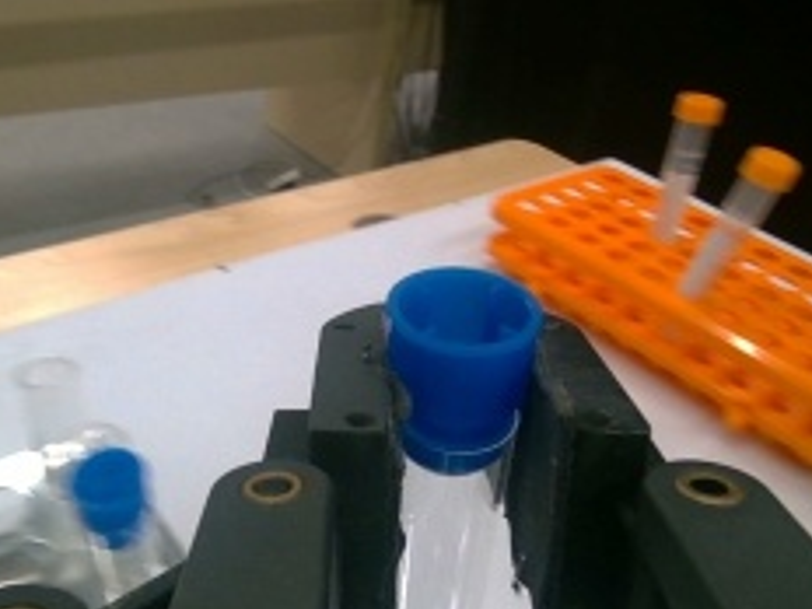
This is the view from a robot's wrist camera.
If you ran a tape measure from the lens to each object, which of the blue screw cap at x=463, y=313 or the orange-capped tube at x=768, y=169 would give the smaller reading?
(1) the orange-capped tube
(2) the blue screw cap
2
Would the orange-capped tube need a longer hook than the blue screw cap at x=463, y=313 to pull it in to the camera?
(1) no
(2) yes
2
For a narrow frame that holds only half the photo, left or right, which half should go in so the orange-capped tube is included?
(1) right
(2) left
1
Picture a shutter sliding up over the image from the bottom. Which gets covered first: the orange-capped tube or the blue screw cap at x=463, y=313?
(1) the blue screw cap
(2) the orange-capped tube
1
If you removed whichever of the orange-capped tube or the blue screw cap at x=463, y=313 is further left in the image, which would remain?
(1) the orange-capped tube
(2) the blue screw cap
1
